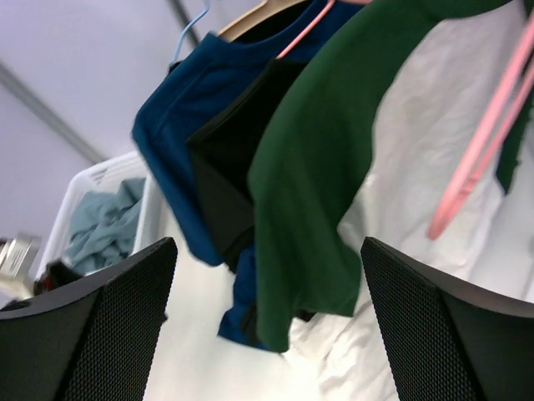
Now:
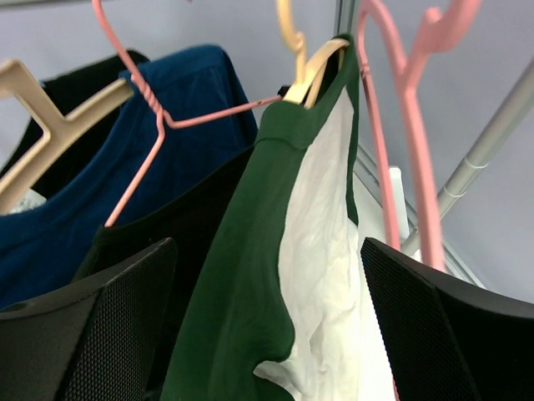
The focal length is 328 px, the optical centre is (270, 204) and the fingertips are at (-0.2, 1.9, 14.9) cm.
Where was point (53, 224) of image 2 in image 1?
[251, 61]
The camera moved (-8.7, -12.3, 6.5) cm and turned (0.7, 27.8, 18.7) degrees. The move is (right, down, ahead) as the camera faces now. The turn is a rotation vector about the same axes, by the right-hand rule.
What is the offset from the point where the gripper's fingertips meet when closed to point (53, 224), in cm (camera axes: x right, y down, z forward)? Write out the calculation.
Match in image 1: (251, 61)
Lens distortion: small
With the camera's turn undone = (251, 61) rotated by (-0.7, -27.8, -18.7) degrees = (17, 83)
Parallax in y = 83 - 224 = -141 px
Pixels from centre = 83 - 204 = -121 px
Depth = (focal length · move down - pixels from centre · move ahead) / parallax = (328 · (-12.3) - (-121) · 6.5) / (-141) = (-4034.4 - (-786.5)) / (-141) = -3247.9 / (-141) = 23.0 cm
Right of the camera ≈ -15.4 cm
Down from the camera ≈ 1.4 cm
From the fingertips = (right, down, depth) - fingertips = (-15.4, 1.4, 23.0) - (-0.2, 1.9, 14.9) = (-15.2, -0.5, 8.1) cm
If I closed now, would that point be between the fingertips? no
